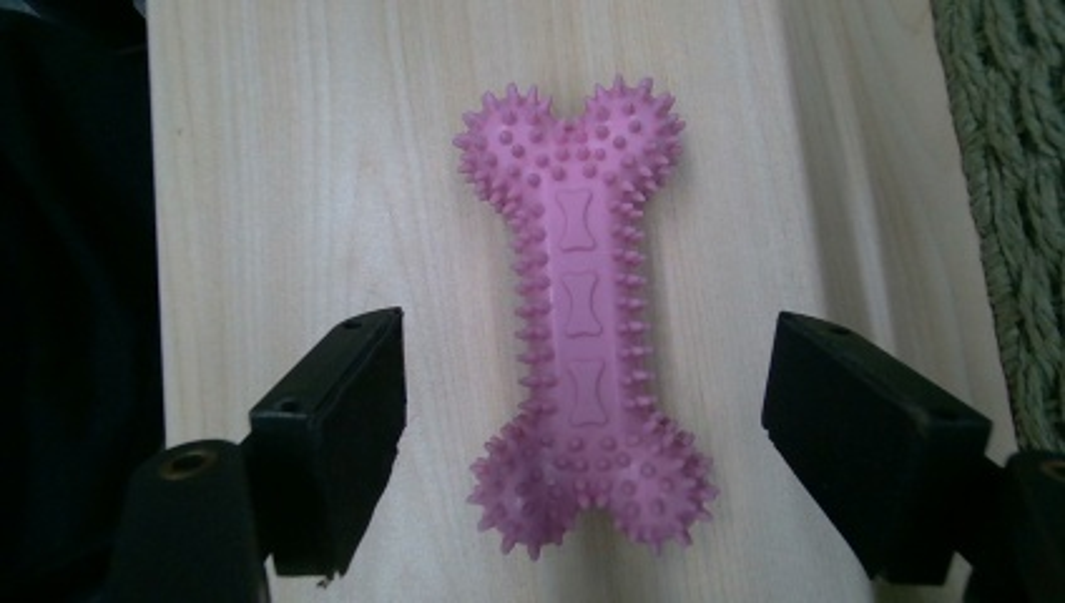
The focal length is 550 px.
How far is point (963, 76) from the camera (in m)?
0.149
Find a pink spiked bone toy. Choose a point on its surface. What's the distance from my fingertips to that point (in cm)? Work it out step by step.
Where the fingertips would meet: pixel (574, 333), depth ≈ 11.2 cm
Pink spiked bone toy: pixel (589, 450), depth ≈ 12.6 cm
Forward = object depth − fingertip depth = 12.6 − 11.2 = 1.4 cm
Right of the fingertips ≈ 0.4 cm
Down from the fingertips ≈ 2.8 cm
Straight-line distance = √(forward² + right² + down²) = √(1.4² + 0.4² + 2.8²) = 3.2 cm
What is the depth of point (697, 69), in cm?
16.4
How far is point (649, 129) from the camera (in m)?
0.135
